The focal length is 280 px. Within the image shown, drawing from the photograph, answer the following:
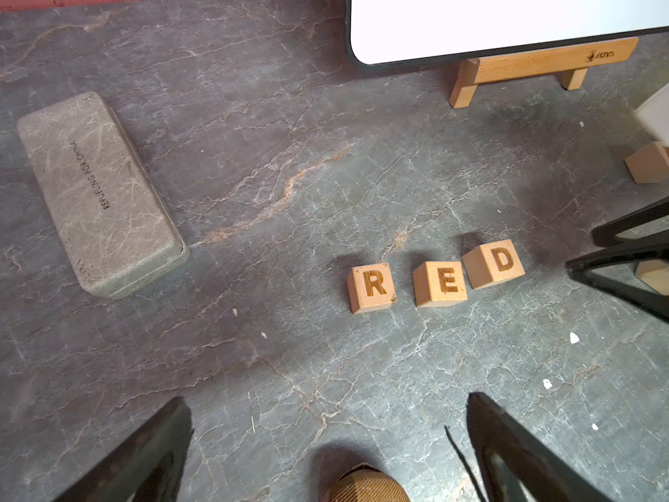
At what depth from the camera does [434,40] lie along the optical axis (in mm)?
255

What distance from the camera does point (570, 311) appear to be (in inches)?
10.14

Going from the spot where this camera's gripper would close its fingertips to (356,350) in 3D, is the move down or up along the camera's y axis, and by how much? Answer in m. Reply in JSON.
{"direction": "down", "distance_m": 0.024}

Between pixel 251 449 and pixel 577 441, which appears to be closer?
pixel 251 449

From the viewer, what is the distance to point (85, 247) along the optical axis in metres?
0.193

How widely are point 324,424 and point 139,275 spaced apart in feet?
0.555

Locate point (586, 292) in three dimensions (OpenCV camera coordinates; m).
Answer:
(0.233, 0.036, 0.266)

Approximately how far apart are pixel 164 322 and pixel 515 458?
228 millimetres

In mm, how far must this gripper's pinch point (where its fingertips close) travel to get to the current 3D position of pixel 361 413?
134

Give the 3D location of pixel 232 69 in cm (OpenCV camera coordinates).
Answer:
(-11.1, -18.5, 30.3)

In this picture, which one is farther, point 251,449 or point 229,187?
point 229,187

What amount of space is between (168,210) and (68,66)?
7.71 inches

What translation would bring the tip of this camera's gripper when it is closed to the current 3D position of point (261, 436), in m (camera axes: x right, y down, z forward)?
(-0.050, 0.073, 0.104)

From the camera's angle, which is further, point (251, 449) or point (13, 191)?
point (13, 191)

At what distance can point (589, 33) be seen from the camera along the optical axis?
29.9 cm

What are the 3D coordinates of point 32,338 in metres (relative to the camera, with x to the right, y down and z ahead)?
(-0.221, 0.060, 0.202)

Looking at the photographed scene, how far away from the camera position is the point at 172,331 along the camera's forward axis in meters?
0.214

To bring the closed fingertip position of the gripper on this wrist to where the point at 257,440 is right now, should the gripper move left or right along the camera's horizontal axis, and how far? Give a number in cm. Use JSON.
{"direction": "left", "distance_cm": 5.2}

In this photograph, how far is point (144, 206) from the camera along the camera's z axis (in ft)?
0.681

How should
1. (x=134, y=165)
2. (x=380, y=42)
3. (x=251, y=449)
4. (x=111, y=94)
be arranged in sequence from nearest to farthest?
(x=251, y=449), (x=134, y=165), (x=380, y=42), (x=111, y=94)

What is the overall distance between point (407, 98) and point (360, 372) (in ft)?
0.899

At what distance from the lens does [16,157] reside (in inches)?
9.61

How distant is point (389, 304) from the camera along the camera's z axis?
218 millimetres

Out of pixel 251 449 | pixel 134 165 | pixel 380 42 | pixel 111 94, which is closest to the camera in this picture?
pixel 251 449

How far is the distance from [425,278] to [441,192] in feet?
0.327

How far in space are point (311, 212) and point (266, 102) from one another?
12.9cm

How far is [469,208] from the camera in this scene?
0.281 m
